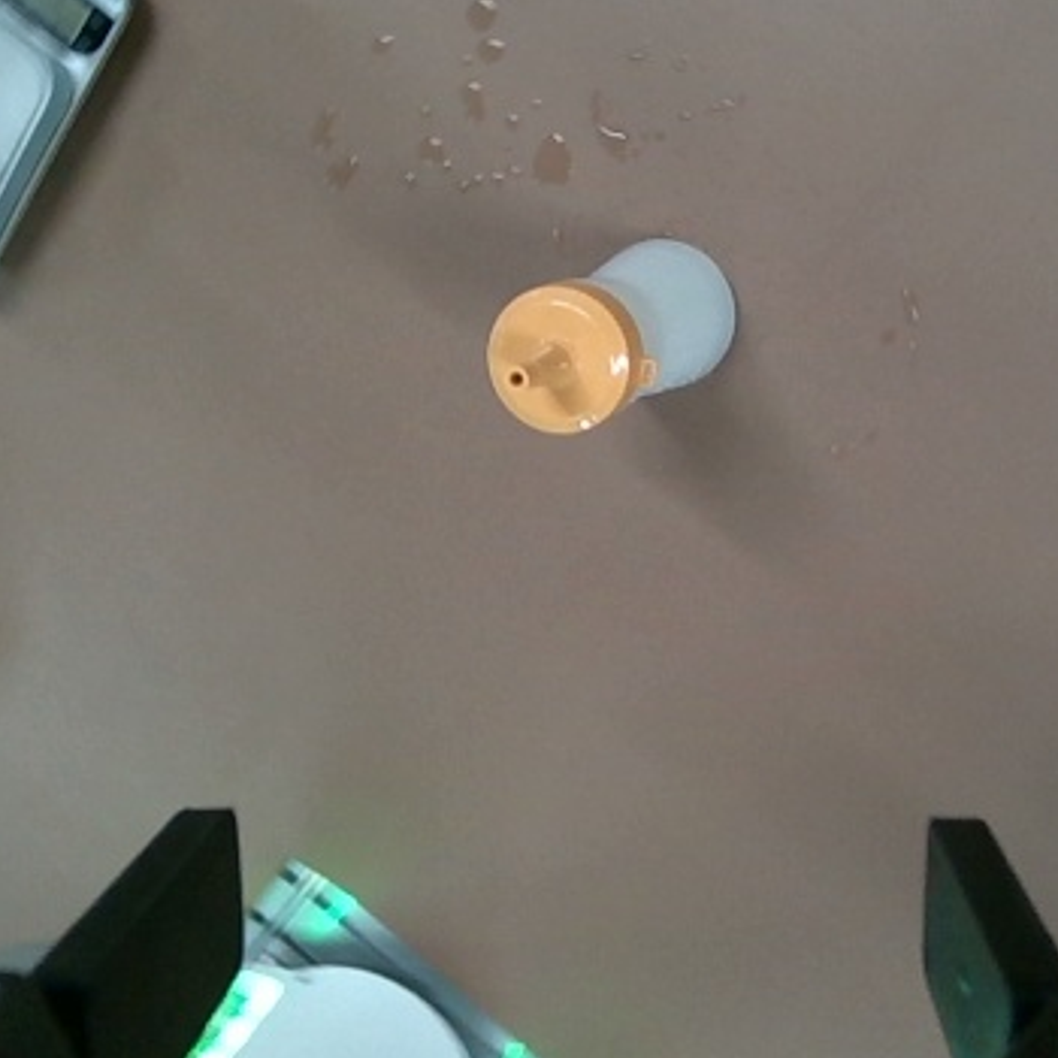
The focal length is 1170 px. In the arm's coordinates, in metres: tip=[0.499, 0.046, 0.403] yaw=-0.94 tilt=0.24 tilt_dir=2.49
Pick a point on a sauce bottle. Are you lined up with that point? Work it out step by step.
Sauce bottle: pixel (600, 334)
Going straight down, the gripper lands at: (838, 387)
Gap right in the image ~ -0.070 m
Gap up in the image ~ 0.042 m
Image right, in the arm's axes = (cos(yaw), sin(yaw)) = (cos(-0.94), sin(-0.94)) = (0.590, -0.808)
Image up, in the arm's axes = (-sin(yaw), cos(yaw)) = (0.808, 0.590)
Move = gap right * image right + gap up * image up = -0.070 * (0.590, -0.808) + 0.042 * (0.808, 0.590) = (-0.007, 0.081) m
Target = tip + move = (0.499, 0.046) + (-0.007, 0.081) = (0.492, 0.127) m
Distance to move = sqrt((-0.007)**2 + 0.081**2) = 0.081 m
Lined up (within 0.02 m)? 0.081 >= 0.02, so no
